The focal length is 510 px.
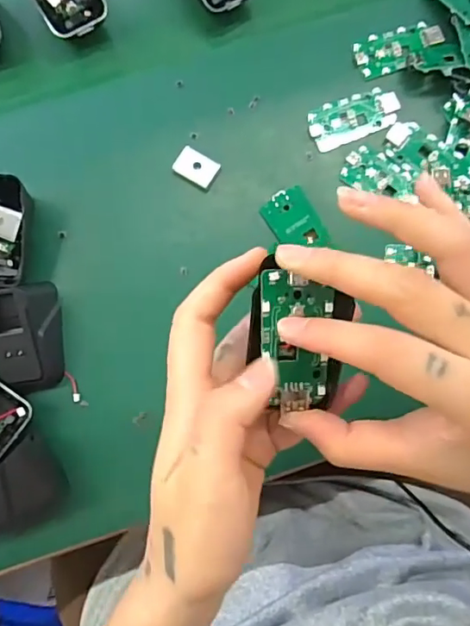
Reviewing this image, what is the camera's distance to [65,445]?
33.3 cm

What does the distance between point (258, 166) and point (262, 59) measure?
0.08 meters

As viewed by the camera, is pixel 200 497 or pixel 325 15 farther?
pixel 325 15

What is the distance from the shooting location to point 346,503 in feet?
1.41

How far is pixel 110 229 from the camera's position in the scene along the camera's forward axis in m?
0.35

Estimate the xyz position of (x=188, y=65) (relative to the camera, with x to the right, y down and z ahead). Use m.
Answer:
(-0.034, -0.179, 0.371)

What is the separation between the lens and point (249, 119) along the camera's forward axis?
0.36m

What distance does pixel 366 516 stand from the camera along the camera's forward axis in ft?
1.40

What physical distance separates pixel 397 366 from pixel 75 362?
0.23m

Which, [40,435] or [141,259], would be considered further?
[141,259]

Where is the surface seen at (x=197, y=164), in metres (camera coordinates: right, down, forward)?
(-0.026, -0.103, 0.353)

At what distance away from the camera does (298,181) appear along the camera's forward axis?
1.174 ft

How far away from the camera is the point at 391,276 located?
0.628ft

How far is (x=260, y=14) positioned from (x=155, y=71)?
9.4cm

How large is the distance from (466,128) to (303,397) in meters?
0.25

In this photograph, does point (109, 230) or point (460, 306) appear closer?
point (460, 306)

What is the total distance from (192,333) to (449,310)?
0.10 meters

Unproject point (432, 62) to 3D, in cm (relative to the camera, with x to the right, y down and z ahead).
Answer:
(13.8, -17.5, 35.6)

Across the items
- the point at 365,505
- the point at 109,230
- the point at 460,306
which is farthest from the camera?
the point at 365,505

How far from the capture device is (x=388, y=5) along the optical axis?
15.13 inches

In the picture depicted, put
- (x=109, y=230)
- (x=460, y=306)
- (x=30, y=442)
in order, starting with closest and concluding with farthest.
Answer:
(x=460, y=306) < (x=30, y=442) < (x=109, y=230)

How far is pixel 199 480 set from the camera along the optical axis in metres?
0.19

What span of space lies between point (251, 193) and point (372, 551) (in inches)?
10.53
